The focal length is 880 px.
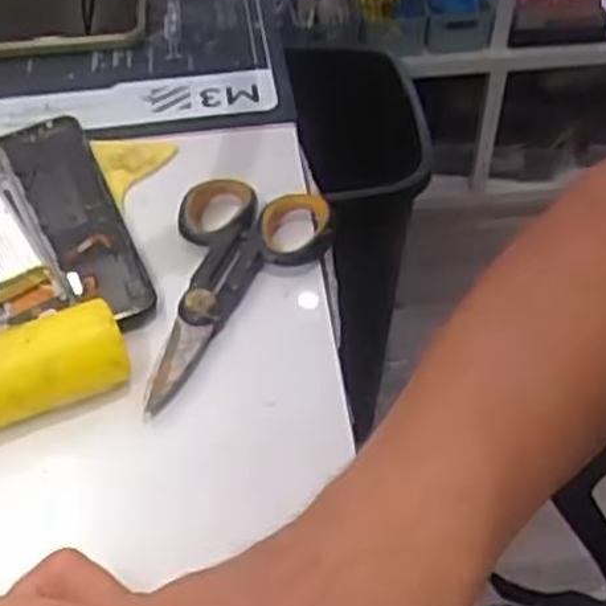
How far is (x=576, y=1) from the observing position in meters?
1.477

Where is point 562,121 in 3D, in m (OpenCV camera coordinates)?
(0.457, -0.323, 1.589)

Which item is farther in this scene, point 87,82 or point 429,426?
point 87,82

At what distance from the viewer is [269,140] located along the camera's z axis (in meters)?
0.485

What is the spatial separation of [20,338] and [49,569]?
0.106 metres

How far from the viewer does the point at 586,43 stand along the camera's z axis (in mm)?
1486

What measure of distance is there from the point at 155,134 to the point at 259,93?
69mm

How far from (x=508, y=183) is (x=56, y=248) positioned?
4.230 ft

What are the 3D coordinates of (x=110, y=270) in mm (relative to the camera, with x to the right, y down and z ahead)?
(-91, -15, 409)

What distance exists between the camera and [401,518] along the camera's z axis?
0.860 feet

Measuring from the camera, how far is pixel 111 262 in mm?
411

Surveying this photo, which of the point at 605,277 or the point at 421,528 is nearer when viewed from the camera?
the point at 421,528

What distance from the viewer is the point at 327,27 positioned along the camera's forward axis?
4.474ft

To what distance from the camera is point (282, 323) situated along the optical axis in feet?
1.300

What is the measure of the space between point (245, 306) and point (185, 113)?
15.5 cm

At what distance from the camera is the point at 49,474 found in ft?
1.108

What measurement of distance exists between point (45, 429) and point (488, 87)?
1243 mm

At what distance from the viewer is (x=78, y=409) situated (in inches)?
14.02

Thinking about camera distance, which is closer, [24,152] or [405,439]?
[405,439]

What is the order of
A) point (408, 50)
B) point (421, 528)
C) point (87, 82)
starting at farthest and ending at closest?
point (408, 50) > point (87, 82) > point (421, 528)

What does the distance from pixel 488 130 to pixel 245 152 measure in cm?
111.9

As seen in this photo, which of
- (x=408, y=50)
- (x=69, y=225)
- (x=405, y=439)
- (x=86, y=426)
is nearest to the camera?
(x=405, y=439)

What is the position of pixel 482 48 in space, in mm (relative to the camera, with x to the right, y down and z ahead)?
(287, -410, 1431)
